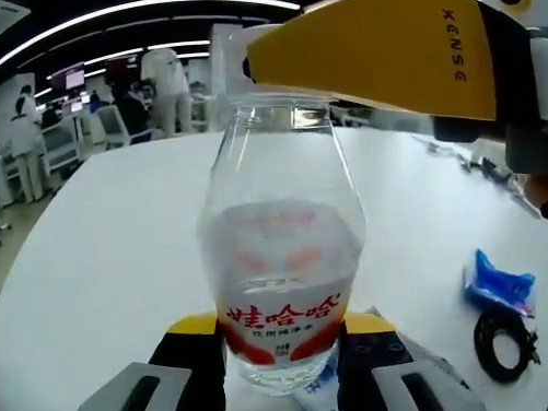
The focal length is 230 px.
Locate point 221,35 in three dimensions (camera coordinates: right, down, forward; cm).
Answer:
(-123.3, -405.2, 433.3)

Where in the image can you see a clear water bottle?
[281, 262]

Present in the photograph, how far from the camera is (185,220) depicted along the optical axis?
35.1 centimetres

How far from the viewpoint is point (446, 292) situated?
22.9cm

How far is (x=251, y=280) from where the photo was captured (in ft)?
0.225

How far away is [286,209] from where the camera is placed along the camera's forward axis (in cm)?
6.6

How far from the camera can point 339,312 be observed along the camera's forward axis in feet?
0.265

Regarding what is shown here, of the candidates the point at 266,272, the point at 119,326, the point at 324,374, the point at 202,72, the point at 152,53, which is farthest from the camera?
the point at 202,72

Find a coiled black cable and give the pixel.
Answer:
(505, 341)

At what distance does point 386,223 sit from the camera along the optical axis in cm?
36.8

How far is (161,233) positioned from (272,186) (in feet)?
1.010

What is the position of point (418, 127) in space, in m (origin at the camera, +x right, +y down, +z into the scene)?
(1.613, -0.894, 2.140)

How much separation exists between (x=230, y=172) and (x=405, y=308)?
253 millimetres

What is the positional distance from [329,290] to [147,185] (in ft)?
1.632

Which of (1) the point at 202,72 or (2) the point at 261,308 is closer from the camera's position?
(2) the point at 261,308

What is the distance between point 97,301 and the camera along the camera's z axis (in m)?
0.197

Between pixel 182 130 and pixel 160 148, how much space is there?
2.013 metres

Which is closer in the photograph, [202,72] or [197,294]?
[197,294]

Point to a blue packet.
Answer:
[499, 282]

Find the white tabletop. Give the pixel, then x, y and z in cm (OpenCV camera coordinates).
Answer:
(119, 273), at (-19.8, 8.5, 24.0)

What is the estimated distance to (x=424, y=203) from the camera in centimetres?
44.2
